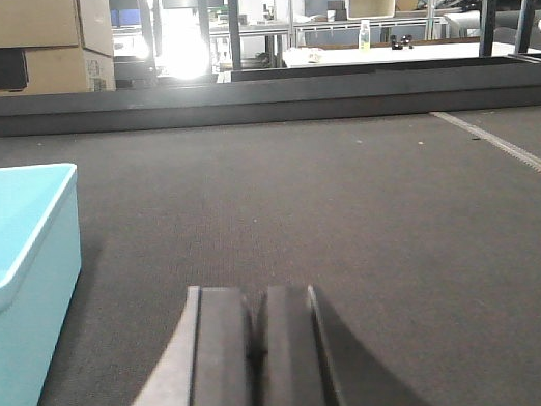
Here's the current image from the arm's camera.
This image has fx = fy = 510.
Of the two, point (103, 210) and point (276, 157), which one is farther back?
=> Point (276, 157)
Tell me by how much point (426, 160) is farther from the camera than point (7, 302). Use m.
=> Approximately 0.458 m
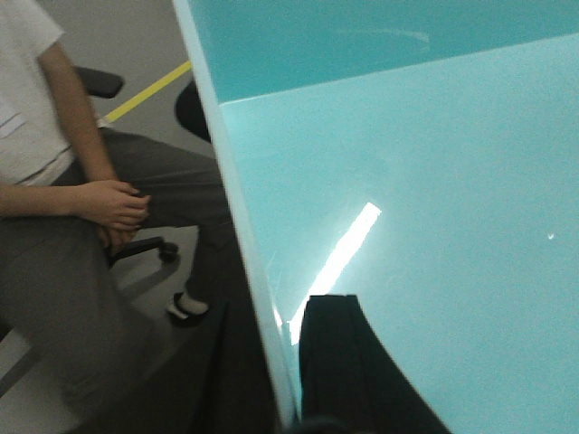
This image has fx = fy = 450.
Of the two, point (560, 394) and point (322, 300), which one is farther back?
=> Point (560, 394)
